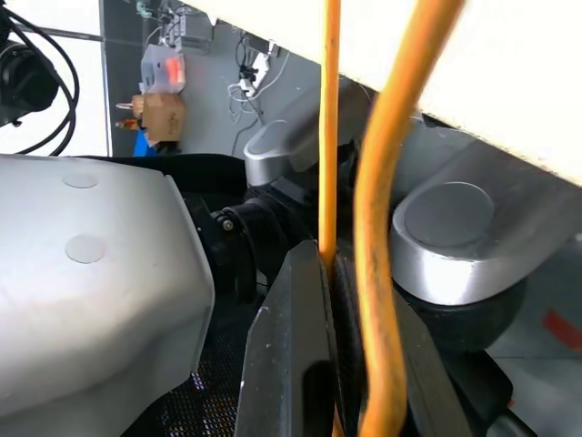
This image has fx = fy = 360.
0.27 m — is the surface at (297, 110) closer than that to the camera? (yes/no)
No.
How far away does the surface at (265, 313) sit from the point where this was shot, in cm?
6.9
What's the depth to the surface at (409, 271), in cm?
24.9
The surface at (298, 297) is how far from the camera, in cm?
6.8
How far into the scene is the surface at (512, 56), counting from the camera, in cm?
9.5
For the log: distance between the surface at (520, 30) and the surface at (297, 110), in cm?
36.4
